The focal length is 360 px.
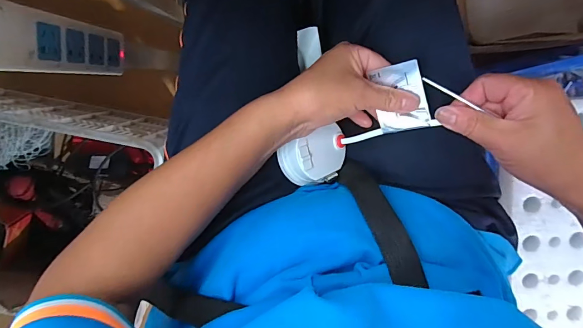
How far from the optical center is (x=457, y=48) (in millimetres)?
340

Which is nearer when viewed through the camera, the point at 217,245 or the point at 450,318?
the point at 450,318

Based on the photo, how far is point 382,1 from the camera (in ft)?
1.038

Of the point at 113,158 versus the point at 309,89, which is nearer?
the point at 309,89

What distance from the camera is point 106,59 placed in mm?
428

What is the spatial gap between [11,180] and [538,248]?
0.994m

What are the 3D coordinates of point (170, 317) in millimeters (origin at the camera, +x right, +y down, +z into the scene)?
(-105, 132, 318)

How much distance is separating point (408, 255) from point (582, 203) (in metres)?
0.116

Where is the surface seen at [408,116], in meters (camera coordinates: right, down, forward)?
(0.099, -0.041, 0.306)

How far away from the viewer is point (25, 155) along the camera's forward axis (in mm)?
755

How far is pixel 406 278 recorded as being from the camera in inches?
10.28

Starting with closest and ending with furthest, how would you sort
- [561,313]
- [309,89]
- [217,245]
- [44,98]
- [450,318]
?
1. [450,318]
2. [309,89]
3. [217,245]
4. [561,313]
5. [44,98]

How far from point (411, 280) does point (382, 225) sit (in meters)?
0.041

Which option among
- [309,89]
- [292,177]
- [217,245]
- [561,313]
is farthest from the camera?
[561,313]

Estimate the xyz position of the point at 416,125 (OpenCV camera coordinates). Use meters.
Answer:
(0.104, -0.033, 0.304)

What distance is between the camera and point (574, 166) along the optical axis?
0.800 feet

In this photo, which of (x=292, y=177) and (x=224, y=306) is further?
(x=292, y=177)

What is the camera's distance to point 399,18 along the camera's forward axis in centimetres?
31.5

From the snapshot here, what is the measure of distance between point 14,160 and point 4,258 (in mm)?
212

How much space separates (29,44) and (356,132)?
301 mm

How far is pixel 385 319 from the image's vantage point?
199 millimetres

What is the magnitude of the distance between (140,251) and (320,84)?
0.176m

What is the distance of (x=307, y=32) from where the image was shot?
1.199 feet
